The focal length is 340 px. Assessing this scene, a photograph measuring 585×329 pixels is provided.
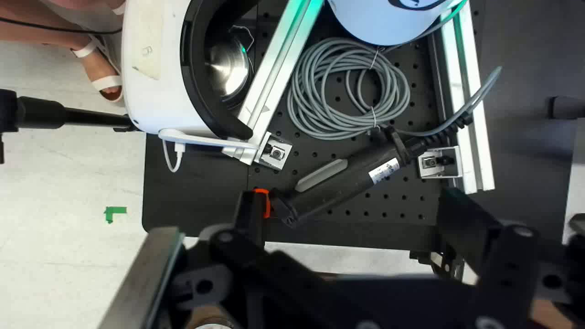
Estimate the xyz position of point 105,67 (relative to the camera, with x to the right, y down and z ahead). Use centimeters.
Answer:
(-64.2, -33.6, 114.5)

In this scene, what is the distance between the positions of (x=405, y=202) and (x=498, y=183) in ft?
0.483

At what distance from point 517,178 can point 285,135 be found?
35.3 centimetres

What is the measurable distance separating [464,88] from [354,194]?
0.210 metres

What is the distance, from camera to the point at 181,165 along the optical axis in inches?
18.36

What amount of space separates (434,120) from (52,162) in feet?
4.175

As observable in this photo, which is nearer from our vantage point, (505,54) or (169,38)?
(169,38)

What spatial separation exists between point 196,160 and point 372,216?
10.38 inches

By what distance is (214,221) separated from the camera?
47.2 cm

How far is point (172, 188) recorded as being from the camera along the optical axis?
0.468 metres

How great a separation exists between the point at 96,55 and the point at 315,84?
98.4 cm

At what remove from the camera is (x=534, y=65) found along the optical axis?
0.494 meters

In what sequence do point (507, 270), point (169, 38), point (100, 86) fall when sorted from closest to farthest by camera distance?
1. point (507, 270)
2. point (169, 38)
3. point (100, 86)

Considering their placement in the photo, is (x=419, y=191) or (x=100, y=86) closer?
(x=419, y=191)

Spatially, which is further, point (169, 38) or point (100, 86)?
point (100, 86)

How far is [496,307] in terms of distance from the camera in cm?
7.4

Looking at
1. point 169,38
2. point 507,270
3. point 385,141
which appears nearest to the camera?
point 507,270

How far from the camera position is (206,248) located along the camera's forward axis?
4.51 inches

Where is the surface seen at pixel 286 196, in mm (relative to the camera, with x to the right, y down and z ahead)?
(-9, 40, 437)

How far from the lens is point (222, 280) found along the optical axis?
10.3 centimetres

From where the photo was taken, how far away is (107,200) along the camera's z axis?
1220 mm

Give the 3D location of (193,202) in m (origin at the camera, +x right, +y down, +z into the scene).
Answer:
(-0.141, 0.051, 0.470)

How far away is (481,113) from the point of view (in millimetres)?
459
